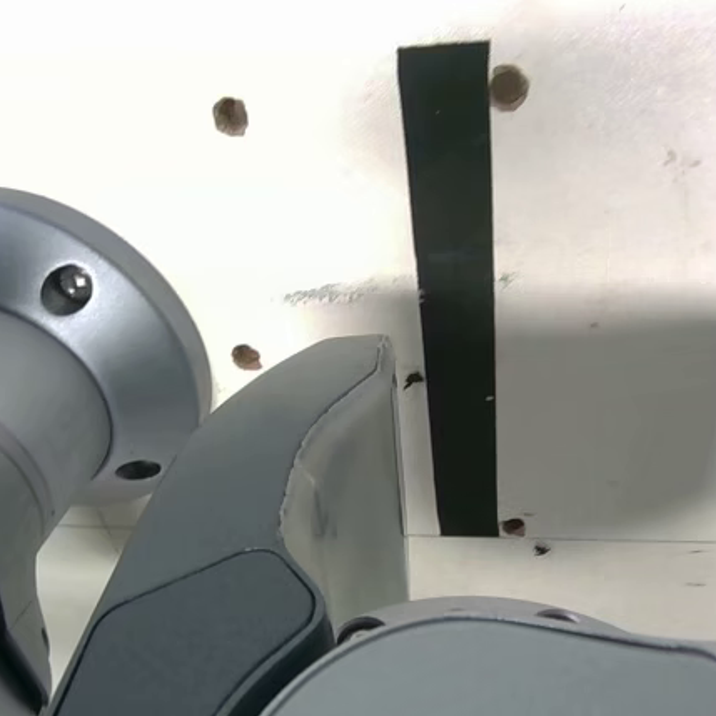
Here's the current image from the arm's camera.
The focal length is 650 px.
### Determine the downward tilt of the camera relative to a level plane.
about 58°

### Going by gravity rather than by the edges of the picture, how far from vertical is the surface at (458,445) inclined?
about 90°

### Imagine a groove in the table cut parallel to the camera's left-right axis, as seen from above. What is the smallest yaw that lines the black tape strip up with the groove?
about 82°

